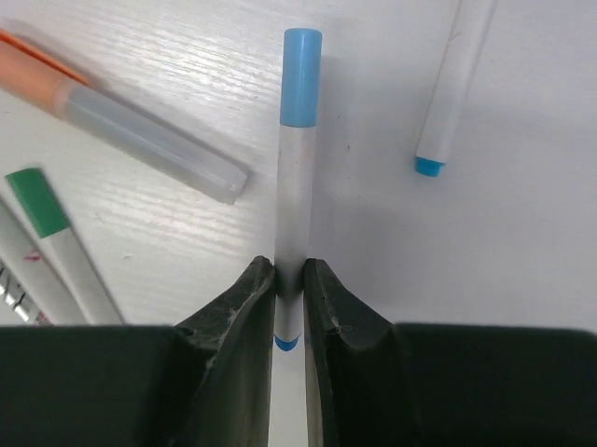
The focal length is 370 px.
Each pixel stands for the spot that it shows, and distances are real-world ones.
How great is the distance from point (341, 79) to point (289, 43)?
0.145ft

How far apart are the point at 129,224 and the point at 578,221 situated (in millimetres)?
212

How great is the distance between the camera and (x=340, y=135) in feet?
0.523

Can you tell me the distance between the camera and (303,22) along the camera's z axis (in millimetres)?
147

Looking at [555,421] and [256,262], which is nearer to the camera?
[555,421]

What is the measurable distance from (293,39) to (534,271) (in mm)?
158

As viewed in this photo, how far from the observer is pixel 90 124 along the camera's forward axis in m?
0.143

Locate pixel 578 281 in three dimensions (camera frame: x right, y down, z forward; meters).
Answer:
(0.141, 0.030, 0.180)

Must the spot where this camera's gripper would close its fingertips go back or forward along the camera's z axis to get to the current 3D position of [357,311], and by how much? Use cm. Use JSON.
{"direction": "back", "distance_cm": 6.1}

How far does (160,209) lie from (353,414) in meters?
0.140

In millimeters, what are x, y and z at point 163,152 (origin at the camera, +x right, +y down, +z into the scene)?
(-53, -28, 147)

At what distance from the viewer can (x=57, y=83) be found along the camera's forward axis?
0.137 metres

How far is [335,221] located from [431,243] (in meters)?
0.048

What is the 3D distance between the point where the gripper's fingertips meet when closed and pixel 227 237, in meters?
0.039

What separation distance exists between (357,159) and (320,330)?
0.102 metres

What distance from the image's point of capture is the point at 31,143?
159 mm

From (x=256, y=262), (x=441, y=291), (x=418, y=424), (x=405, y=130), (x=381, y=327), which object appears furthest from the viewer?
(x=441, y=291)

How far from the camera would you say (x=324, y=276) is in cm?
11.6

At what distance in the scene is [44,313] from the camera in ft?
0.581

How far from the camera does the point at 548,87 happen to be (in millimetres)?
154

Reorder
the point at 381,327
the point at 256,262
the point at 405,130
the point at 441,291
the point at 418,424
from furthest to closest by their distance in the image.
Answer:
the point at 441,291 > the point at 405,130 > the point at 256,262 > the point at 381,327 > the point at 418,424

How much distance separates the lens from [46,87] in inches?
5.37

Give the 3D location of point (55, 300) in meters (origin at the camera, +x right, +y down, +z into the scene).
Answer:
(-0.115, 0.038, 0.174)

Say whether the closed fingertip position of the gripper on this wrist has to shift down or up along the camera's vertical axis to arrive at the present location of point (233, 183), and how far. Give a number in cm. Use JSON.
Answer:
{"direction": "up", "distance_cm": 3.4}

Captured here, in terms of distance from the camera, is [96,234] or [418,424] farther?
[96,234]

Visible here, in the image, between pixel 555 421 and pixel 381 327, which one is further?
pixel 381 327

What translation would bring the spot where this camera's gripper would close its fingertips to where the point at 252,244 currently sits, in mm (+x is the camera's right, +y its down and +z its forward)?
(-18, -7, 23)
